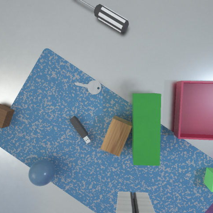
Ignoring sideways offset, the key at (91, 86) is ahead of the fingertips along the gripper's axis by 187mm.
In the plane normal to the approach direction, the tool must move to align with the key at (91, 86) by 55mm to the left and 75mm up.
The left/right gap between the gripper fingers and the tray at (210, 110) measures 140mm to the right.
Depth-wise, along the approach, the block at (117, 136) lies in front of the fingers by 156mm.
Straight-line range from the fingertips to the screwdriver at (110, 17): 247mm.
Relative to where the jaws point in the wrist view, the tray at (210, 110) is 36mm up.
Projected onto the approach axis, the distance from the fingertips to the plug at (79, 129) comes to 181mm.
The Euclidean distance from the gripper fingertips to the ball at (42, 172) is 214mm.
